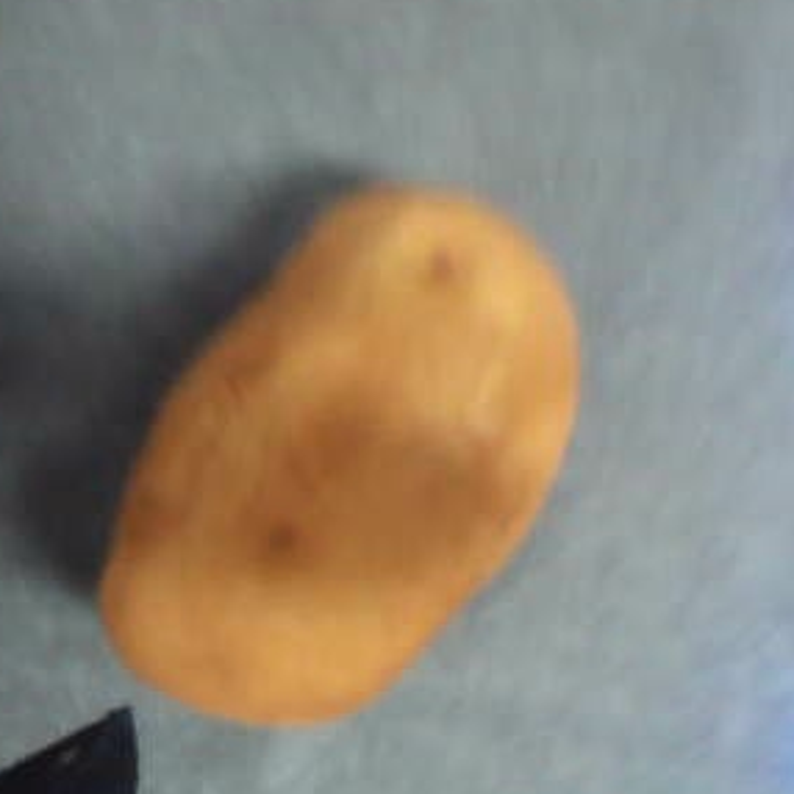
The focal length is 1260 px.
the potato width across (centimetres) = 6
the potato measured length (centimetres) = 10
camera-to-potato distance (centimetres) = 20
